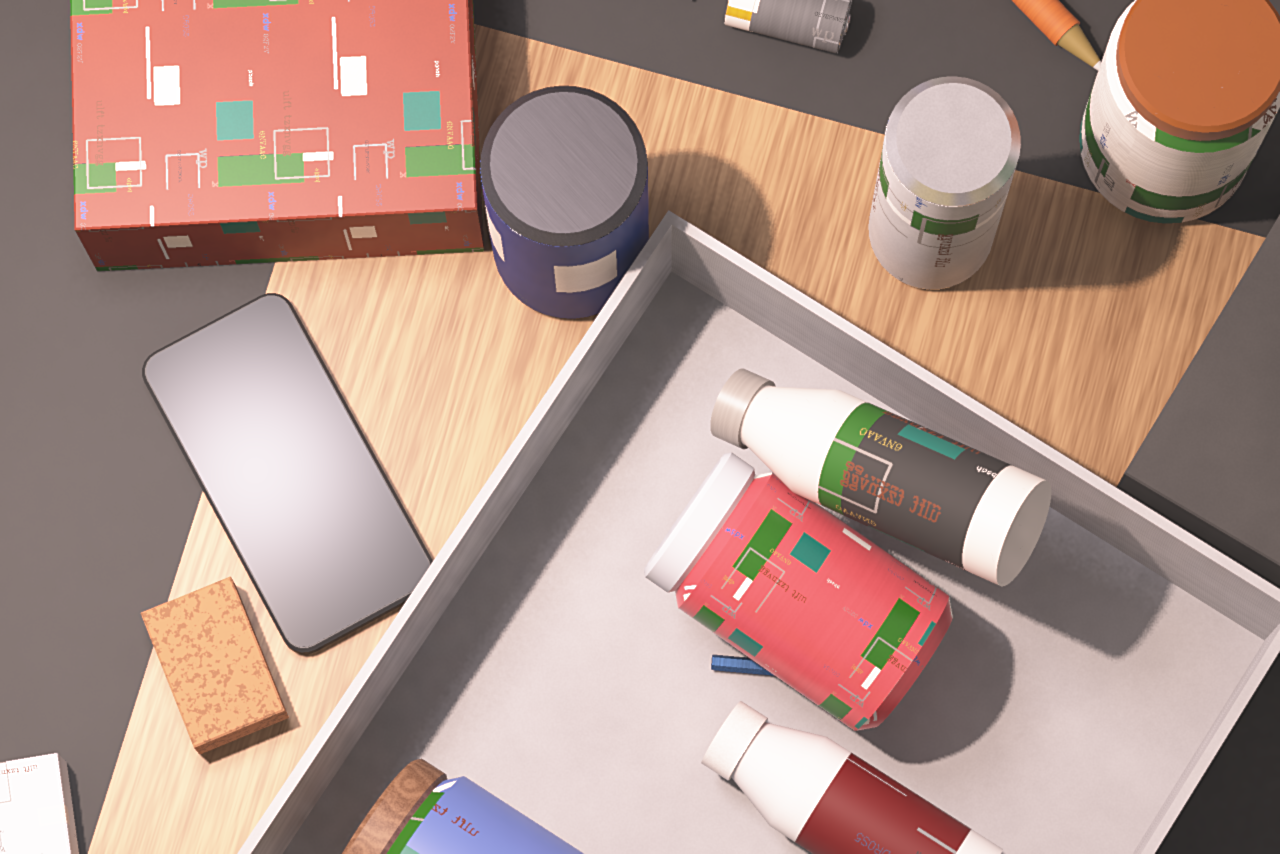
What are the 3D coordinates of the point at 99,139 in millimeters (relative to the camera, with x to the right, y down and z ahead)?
(-221, -118, 1579)

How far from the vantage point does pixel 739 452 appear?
5.291 feet

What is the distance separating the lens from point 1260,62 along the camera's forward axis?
1.519 meters

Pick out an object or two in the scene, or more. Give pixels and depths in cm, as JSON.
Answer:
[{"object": "can", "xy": [565, 198], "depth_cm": 151.4}, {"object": "jar", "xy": [801, 593], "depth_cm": 152.2}]

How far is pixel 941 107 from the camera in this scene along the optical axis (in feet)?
4.950

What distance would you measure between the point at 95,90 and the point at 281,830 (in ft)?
1.027

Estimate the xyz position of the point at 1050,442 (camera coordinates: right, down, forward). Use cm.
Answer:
(17.2, 0.6, 161.6)

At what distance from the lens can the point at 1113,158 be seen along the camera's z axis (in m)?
1.585

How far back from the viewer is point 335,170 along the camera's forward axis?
5.170 feet

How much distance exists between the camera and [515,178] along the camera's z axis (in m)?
1.516

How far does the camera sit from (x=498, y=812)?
151.6 centimetres

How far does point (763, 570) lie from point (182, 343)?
275 mm

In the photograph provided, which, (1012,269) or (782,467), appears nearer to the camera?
(782,467)

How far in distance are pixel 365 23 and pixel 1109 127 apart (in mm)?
308

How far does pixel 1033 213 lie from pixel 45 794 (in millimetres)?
479

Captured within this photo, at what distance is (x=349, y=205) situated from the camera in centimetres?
157.2
